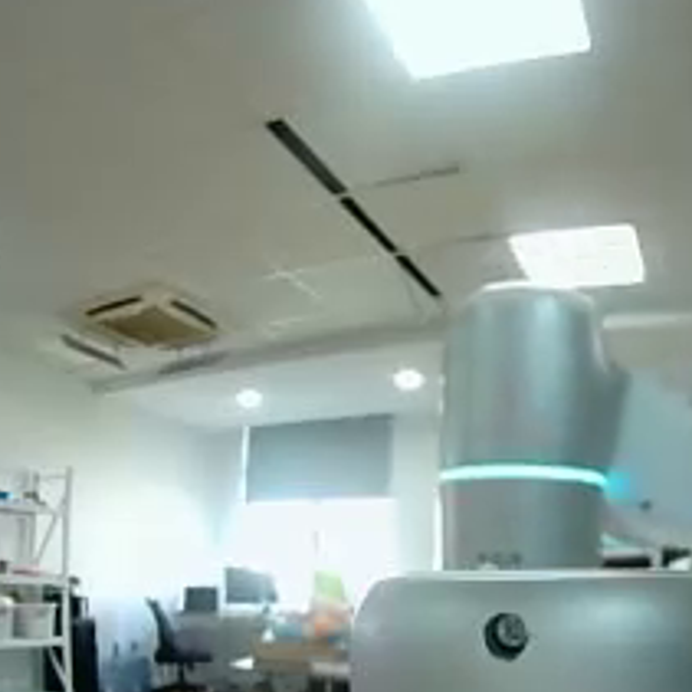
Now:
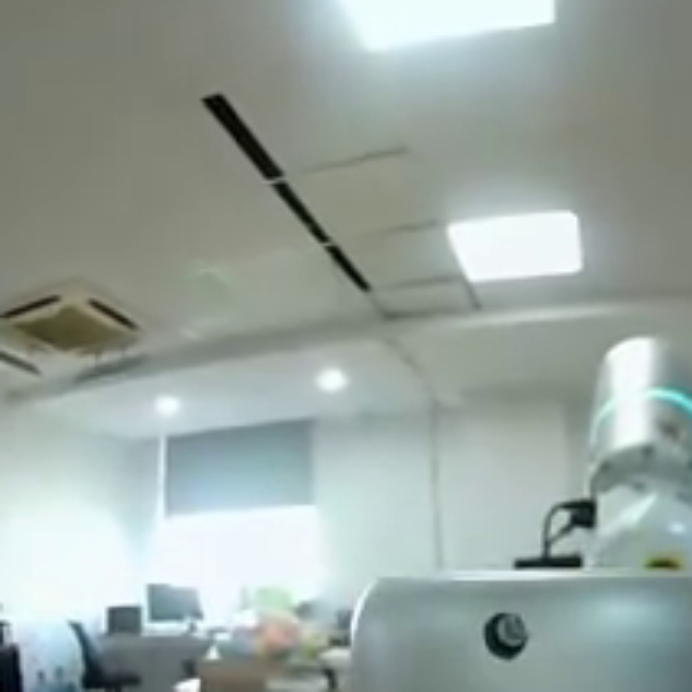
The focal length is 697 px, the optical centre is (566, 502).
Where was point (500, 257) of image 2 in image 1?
[564, 267]
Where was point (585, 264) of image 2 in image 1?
[647, 274]
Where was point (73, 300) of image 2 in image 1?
[155, 300]
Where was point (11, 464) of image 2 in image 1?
[97, 449]
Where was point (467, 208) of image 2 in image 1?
[526, 221]
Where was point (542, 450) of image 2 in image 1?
hidden
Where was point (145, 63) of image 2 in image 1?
[208, 92]
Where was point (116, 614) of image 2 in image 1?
[193, 594]
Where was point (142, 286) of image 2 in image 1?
[220, 289]
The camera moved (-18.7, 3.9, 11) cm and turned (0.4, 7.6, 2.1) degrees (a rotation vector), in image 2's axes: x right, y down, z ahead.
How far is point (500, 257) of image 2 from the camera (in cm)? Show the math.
Same point in image 1: (564, 267)
Lens distortion: too large to triangulate
Depth ≈ 332.6 cm
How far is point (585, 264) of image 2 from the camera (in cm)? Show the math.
Same point in image 1: (647, 274)
Lens distortion: too large to triangulate
Depth ≈ 349.7 cm
